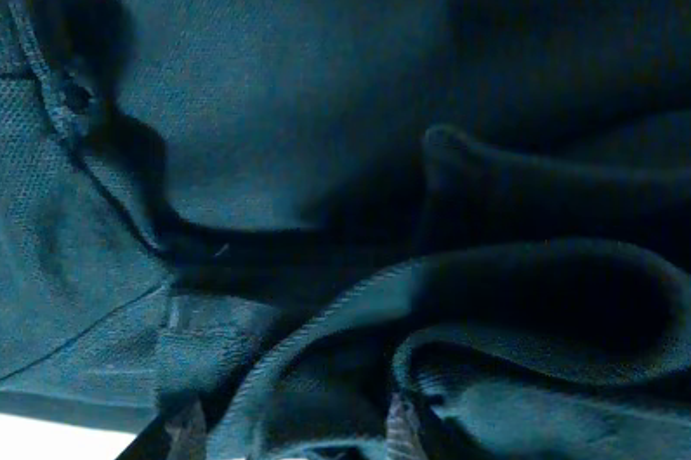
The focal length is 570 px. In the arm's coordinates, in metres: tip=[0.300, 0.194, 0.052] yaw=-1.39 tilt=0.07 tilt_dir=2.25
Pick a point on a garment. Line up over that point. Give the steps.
Garment: pixel (287, 190)
Where the gripper would land: (301, 353)
Gap right in the image ≈ -0.006 m
Gap up in the image ≈ 0.024 m
Image right, in the arm's axes = (cos(yaw), sin(yaw)) = (cos(-1.39), sin(-1.39)) = (0.180, -0.984)
Image up, in the arm's axes = (-sin(yaw), cos(yaw)) = (0.984, 0.180)
Move = gap right × image right + gap up × image up = -0.006 × (0.180, -0.984) + 0.024 × (0.984, 0.180) = (0.023, 0.010) m
Target = tip + move = (0.300, 0.194) + (0.023, 0.010) = (0.323, 0.204) m
Distance to move = √(0.023² + 0.010²) = 0.025 m
Lined up already (within 0.02 m)? 0.025 ≥ 0.02, so no
